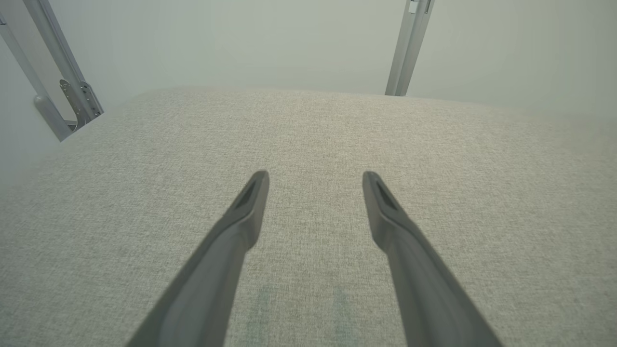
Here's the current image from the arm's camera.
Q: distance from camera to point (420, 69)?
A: 678 mm.
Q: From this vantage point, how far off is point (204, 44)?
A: 648 mm.
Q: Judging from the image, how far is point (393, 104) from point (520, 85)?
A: 597 mm.
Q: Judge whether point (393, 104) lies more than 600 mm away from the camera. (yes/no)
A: No.
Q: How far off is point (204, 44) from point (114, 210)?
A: 604 mm.
